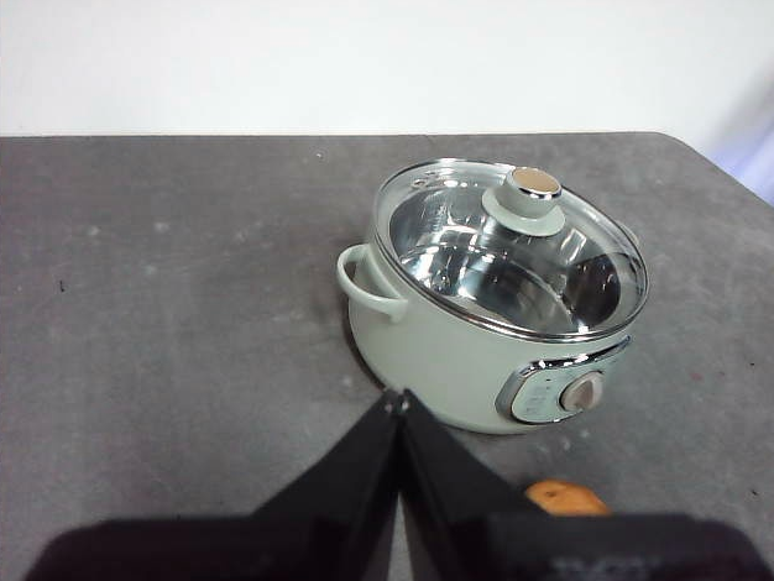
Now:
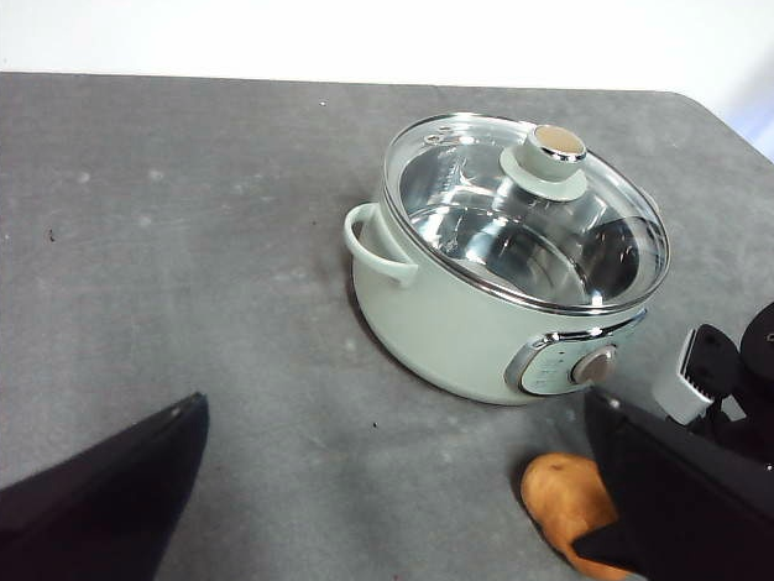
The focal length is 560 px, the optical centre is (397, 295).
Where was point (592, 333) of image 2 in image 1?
[577, 359]
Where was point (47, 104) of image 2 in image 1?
[59, 164]
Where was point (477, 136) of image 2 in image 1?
[461, 179]
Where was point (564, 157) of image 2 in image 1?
[541, 196]
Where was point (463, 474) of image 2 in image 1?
hidden
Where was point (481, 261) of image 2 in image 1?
[472, 296]
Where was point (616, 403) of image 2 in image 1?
on the gripper
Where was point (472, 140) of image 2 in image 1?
[456, 183]
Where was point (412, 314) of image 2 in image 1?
[404, 348]
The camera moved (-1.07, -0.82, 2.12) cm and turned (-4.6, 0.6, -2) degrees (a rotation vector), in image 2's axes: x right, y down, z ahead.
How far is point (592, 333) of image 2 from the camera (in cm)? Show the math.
Same point in image 1: (577, 359)
Lens distortion: small
Corrected for the turn = (577, 359) rotated by (4.6, -0.6, 2) degrees = (568, 320)
Shift in x = 568 - 592 = -24 px
Pixels from centre = 568 - 397 = 171 px
Depth = (focal length · move right - pixels from centre · move ahead) / shift = (560 · (-1.07) - 171 · 2.12) / (-24) = (-599.2 - 362.52) / (-24) = -961.72 / (-24) = 40.1 cm
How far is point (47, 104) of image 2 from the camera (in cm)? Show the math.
Same point in image 1: (59, 164)
Lens distortion: small
Corrected for the turn = (59, 164) rotated by (4.6, -0.6, 2) degrees = (49, 102)
Shift in x = 49 - 47 = 2 px, too small to triangulate
Depth ≈ 60.3 cm
